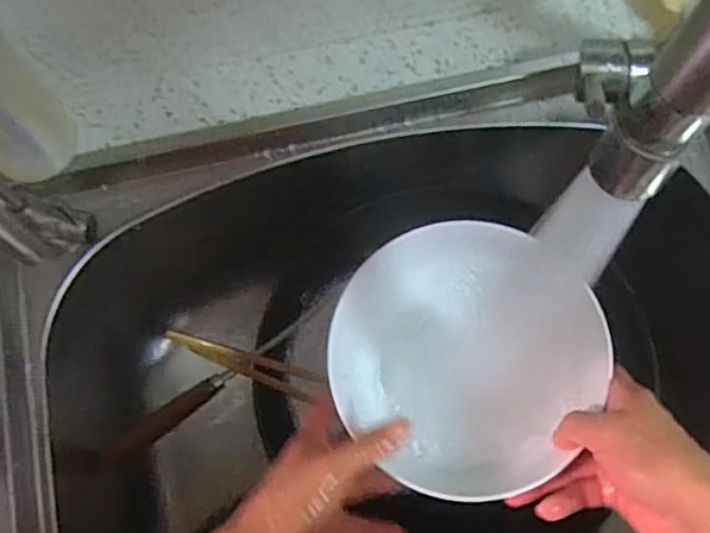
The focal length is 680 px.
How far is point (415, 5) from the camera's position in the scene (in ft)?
1.671

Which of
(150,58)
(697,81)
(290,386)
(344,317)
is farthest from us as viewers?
(290,386)

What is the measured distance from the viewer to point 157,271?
0.629 meters

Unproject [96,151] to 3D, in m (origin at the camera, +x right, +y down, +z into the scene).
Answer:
(-0.190, -0.085, 0.498)

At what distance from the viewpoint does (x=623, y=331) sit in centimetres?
55.9

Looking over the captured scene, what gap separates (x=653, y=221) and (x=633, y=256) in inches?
1.27

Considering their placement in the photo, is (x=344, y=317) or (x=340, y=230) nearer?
(x=344, y=317)

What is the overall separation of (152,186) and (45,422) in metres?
0.182

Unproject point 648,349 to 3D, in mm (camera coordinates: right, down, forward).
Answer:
(237, 67, 544)

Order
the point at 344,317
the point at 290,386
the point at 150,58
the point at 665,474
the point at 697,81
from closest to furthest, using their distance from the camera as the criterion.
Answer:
1. the point at 697,81
2. the point at 665,474
3. the point at 344,317
4. the point at 150,58
5. the point at 290,386

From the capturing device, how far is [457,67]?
517 millimetres

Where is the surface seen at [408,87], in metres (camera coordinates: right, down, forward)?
(0.041, -0.136, 0.513)

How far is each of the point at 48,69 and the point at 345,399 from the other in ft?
1.008

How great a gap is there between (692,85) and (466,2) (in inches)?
14.38

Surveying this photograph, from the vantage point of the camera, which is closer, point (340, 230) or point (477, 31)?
point (477, 31)

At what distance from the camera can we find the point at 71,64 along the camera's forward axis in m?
0.478

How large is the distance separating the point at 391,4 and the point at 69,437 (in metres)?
0.416

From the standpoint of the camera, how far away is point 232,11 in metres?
0.470

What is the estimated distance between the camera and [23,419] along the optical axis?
0.446 meters

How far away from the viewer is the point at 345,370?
1.445 ft

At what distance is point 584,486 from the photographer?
41.4cm

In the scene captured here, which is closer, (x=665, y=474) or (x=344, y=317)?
(x=665, y=474)

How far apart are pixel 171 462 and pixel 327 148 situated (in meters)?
0.311
